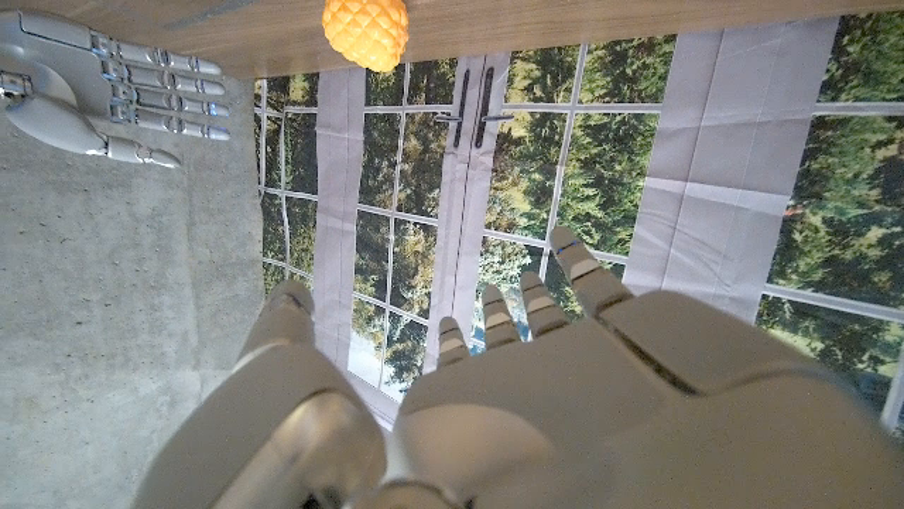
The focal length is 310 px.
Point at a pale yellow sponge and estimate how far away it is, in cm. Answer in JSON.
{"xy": [365, 23], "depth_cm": 35.7}
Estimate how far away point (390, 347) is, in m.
0.732
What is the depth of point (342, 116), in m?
0.732
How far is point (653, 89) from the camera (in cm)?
42.9
